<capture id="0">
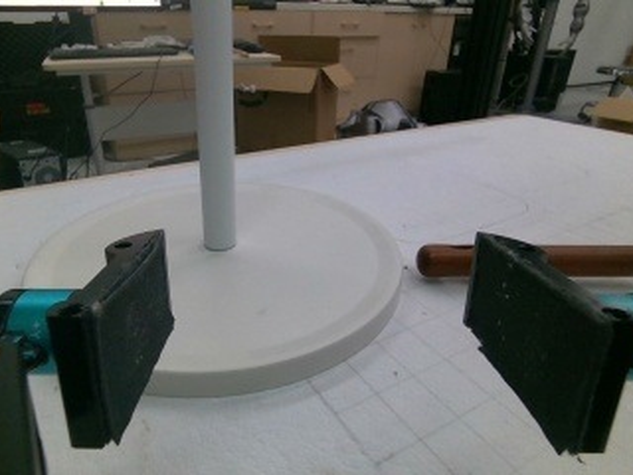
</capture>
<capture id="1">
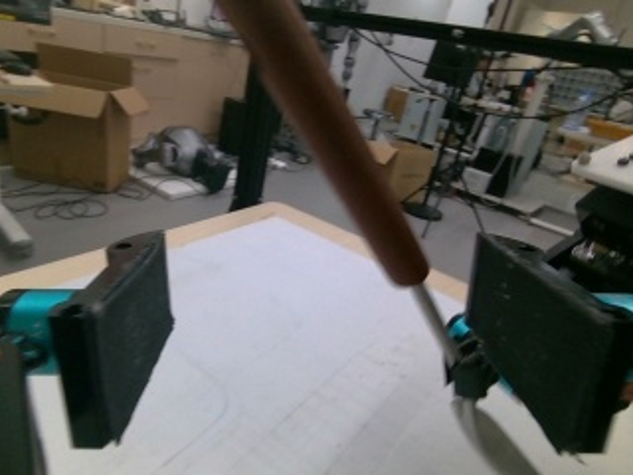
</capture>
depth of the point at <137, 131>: 111.2 inches
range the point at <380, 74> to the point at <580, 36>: 98.7 inches
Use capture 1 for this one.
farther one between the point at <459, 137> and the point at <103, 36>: The point at <459, 137>
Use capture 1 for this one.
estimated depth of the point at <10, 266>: 56.2 inches
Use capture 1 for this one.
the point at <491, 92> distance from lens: 140.1 inches
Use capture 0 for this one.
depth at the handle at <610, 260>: 9.7 inches
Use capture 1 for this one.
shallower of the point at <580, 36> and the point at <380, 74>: The point at <580, 36>
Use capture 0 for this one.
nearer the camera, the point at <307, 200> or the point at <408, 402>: The point at <408, 402>
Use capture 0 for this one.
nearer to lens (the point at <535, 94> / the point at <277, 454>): The point at <277, 454>
